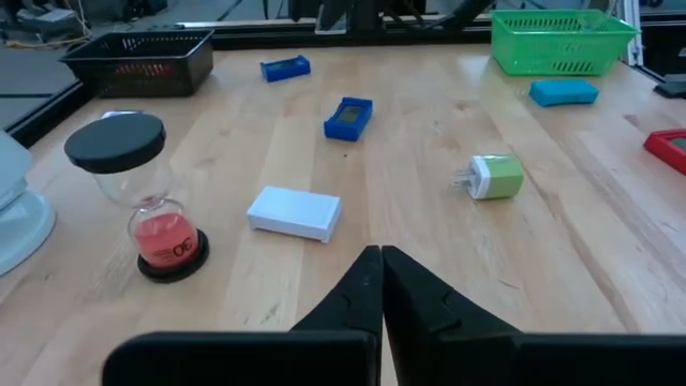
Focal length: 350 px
distance from the spot at (414, 88) to the green-and-white plug at (492, 177) is roughly twenty-two centimetres
The red-sand hourglass at (151, 193) is at a depth of nineteen centimetres.
From the lens, the green-and-white plug at (492, 177) is about twenty-six centimetres away.
